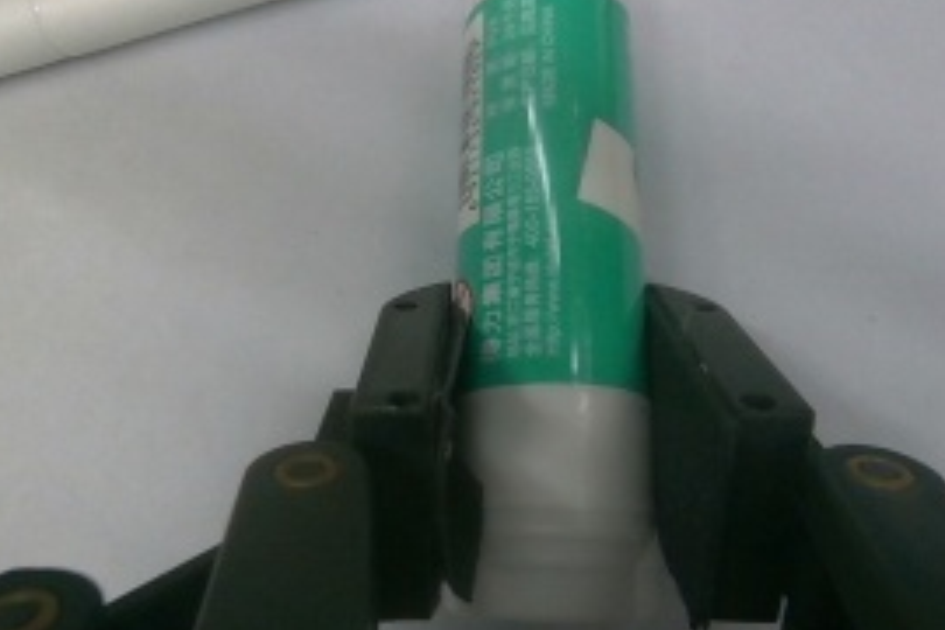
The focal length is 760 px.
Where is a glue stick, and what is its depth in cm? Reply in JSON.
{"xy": [551, 404], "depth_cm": 8.5}
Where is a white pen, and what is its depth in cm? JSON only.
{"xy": [68, 15], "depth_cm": 12.3}
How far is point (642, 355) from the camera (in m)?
0.090
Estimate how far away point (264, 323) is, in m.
0.117
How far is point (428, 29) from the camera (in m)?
0.130
